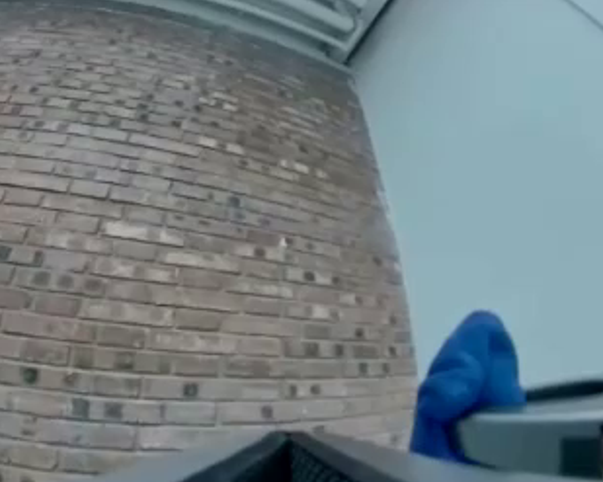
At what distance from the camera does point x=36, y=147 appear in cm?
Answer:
66.9
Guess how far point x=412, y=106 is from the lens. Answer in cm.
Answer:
127.2
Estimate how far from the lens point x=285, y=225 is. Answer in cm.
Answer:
95.7
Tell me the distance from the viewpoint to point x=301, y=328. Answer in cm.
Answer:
81.0
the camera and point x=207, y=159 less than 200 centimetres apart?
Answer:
Yes.
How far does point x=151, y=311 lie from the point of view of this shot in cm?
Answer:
63.7
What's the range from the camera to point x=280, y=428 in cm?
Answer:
64.5
